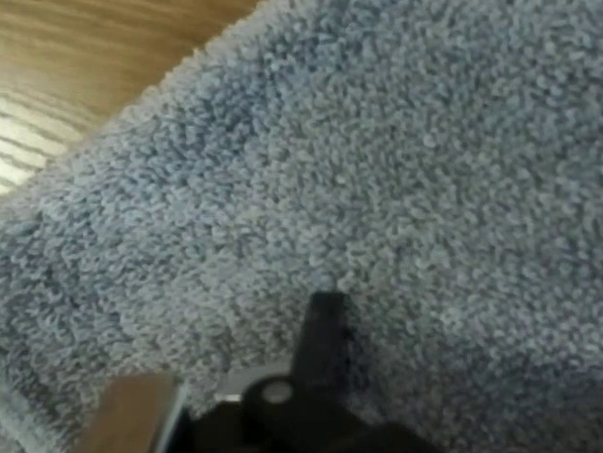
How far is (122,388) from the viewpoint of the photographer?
118 millimetres

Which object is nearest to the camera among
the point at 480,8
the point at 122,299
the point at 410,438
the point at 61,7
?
the point at 410,438

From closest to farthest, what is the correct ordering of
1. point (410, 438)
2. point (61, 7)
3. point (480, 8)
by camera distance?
point (410, 438), point (480, 8), point (61, 7)

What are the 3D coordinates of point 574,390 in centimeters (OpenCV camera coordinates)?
(5.8, 3.5, 14.8)

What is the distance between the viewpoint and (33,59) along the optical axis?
0.215 m

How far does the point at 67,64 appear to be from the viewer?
210 millimetres

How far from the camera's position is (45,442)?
0.619 feet

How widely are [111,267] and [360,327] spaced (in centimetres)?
6.2

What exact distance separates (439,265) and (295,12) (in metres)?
0.066

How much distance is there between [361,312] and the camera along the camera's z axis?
0.539 feet

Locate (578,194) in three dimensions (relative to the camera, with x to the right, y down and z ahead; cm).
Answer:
(5.9, -0.7, 14.9)

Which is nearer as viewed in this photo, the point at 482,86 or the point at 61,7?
the point at 482,86

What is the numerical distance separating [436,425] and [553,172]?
0.062m

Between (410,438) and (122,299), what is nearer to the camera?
(410,438)

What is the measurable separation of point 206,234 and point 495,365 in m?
0.073

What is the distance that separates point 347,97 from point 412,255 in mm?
39

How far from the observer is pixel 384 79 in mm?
163

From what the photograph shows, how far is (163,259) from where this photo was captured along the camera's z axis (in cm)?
17.9

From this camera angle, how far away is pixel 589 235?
148mm

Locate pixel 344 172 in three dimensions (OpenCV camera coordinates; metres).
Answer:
(0.010, -0.012, 0.166)

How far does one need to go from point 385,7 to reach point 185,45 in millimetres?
58

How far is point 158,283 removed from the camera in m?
0.180

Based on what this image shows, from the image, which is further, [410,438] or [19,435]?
[19,435]
